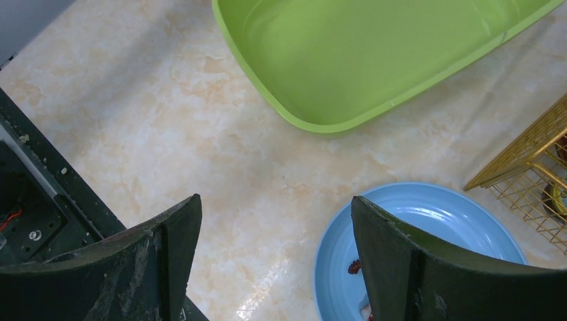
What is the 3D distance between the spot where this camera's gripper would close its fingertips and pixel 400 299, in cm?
7.6

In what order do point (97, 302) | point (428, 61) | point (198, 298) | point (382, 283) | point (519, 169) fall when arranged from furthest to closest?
1. point (428, 61)
2. point (198, 298)
3. point (519, 169)
4. point (382, 283)
5. point (97, 302)

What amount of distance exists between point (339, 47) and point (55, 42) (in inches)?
19.24

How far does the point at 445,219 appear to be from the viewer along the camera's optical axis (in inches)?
11.87

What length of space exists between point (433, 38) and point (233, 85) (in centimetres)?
27.5

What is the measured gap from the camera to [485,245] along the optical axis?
0.927ft

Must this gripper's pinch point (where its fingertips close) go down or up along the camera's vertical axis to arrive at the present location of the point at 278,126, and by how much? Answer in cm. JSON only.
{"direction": "up", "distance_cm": 6.8}

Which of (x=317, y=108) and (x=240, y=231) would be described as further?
(x=317, y=108)

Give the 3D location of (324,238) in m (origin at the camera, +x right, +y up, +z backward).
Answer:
(0.042, -0.079, -0.301)

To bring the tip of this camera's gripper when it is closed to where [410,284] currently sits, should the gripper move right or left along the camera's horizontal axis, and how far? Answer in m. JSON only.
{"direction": "right", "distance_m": 0.040}

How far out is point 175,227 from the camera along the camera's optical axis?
0.110 metres

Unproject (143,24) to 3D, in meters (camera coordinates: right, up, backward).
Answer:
(-0.233, 0.229, -0.476)

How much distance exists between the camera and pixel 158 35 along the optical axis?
0.462 m

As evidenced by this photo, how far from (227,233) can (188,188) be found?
0.080 metres

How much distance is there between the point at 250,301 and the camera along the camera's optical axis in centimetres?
31.8

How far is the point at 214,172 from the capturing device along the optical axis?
37.2cm

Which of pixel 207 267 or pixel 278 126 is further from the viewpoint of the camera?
pixel 278 126

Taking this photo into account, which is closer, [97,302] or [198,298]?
[97,302]

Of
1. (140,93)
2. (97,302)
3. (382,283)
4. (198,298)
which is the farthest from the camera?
(140,93)

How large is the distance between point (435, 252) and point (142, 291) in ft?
0.279

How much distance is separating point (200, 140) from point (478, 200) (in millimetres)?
340

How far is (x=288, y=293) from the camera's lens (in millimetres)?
314

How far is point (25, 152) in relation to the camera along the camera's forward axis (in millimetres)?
439

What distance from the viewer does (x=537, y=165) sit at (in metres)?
0.205

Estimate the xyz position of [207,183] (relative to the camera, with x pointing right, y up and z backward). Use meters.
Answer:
(-0.097, -0.027, -0.369)

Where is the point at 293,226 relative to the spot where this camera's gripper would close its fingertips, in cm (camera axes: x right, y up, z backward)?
(1.5, -5.4, -18.7)

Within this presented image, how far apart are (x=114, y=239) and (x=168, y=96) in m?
0.371
